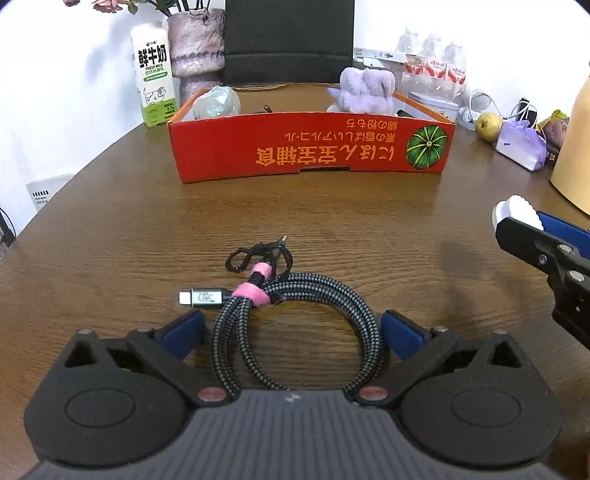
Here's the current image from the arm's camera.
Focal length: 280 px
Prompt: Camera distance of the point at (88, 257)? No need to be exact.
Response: Looks like 20 centimeters.

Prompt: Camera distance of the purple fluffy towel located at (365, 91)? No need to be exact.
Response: Looks like 24 centimeters.

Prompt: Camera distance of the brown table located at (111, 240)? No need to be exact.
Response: Looks like 21 centimeters.

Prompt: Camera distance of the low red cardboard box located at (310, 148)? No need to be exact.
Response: Looks like 28 centimeters.

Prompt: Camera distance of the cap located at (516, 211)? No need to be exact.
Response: Looks like 12 centimeters.

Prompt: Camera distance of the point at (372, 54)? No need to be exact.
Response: Looks like 44 centimeters.

